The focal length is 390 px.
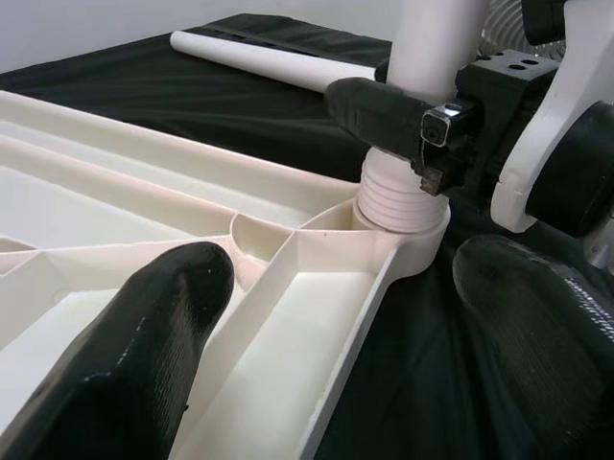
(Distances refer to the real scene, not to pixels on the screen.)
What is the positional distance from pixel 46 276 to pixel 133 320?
14.0 centimetres

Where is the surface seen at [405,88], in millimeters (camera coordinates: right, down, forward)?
(36, -53, 147)

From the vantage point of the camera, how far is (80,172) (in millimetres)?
239

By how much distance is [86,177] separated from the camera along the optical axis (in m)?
0.238

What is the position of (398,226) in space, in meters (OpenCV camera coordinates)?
(0.043, -0.001, 0.188)

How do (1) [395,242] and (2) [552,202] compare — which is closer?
(2) [552,202]

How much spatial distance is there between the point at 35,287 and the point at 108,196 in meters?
0.082

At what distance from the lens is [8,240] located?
185 mm

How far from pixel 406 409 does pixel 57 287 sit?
0.162 m

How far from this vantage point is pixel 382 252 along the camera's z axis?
0.196m

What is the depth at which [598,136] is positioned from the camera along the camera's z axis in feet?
0.356

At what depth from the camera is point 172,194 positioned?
0.212 m

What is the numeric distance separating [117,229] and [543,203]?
0.210 m

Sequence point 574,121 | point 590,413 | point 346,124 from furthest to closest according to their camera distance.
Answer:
point 346,124, point 574,121, point 590,413

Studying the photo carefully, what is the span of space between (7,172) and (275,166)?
7.56 inches

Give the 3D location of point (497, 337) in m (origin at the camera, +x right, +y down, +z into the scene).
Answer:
(0.043, 0.025, 0.088)

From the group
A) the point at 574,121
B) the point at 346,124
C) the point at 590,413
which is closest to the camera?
the point at 590,413

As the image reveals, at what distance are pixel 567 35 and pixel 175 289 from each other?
121mm

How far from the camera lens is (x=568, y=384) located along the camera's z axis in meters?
0.065

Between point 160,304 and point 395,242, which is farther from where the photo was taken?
point 395,242

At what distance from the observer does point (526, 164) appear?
116 mm

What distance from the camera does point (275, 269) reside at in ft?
0.599

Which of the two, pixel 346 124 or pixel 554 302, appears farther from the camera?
pixel 346 124
